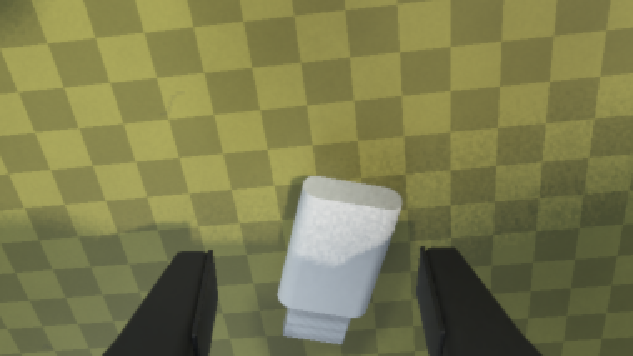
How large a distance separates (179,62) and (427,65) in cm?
4.7

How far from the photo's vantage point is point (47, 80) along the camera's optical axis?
12.9cm

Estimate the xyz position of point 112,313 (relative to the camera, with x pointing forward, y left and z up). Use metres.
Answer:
(0.166, 0.051, -0.034)

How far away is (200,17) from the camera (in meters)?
0.121

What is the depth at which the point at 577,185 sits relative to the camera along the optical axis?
5.60 inches

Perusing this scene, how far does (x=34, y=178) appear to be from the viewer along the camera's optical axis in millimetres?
142

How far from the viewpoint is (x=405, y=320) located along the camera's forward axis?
167 millimetres

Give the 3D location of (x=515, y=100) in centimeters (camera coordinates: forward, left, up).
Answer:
(13.1, -3.9, 1.5)

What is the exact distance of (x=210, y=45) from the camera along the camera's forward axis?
12.4 centimetres

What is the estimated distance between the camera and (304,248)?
14.3cm

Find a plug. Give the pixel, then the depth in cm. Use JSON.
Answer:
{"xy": [335, 255], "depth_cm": 14.4}

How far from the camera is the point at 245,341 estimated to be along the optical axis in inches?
6.77
